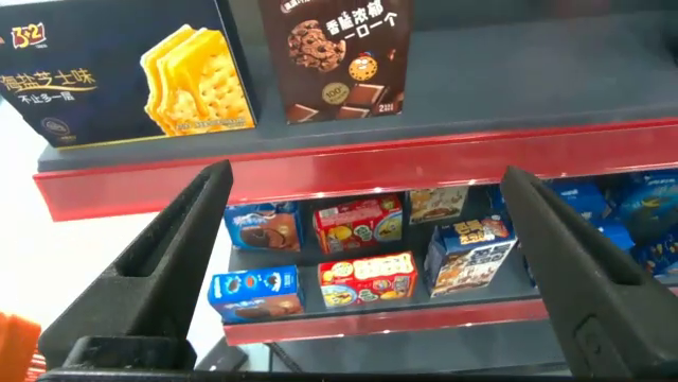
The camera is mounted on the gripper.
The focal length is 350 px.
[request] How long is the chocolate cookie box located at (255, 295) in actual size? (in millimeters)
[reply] About 131mm.
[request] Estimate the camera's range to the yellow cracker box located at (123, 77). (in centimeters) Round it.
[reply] 23cm, roughly.
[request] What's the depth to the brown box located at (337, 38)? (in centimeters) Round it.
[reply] It's about 22cm away.
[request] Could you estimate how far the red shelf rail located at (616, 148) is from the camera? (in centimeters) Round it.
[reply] Roughly 26cm from the viewpoint.
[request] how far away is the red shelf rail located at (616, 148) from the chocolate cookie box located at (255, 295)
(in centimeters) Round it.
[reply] Around 44cm.
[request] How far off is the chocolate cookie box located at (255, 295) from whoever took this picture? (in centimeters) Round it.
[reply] Its depth is about 50cm.
